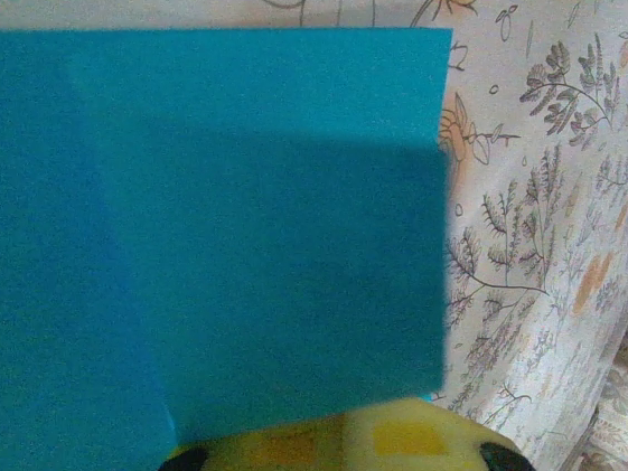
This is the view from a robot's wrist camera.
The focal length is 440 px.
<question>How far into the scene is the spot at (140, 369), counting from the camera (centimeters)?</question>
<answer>6.3 centimeters</answer>
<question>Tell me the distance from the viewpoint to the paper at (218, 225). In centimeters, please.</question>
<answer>6.1 centimeters</answer>
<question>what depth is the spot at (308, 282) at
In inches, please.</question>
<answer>3.0 inches</answer>
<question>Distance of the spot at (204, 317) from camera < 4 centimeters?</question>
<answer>No</answer>
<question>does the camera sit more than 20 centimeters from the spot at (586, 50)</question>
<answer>No</answer>
